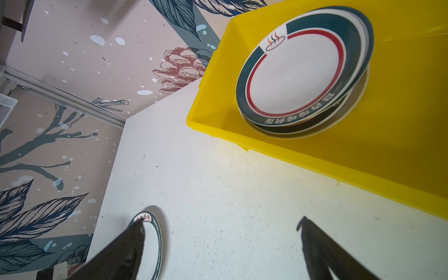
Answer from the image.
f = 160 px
Operator: With the top plate @ (301,68) as the reference, is the yellow plastic bin @ (383,151) to its left or right in the image? Answer in JSON.
Robot: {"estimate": "right"}
Operator: When the top plate @ (301,68) is moved to the yellow plastic bin @ (383,151), is the motion up or down in the image? Answer in JSON.
Robot: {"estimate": "down"}
Operator: Would a 20 centimeters advance of the gripper push its fingertips past the spot where they're even with the yellow plastic bin @ (383,151)? Answer in JSON.
Robot: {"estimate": true}
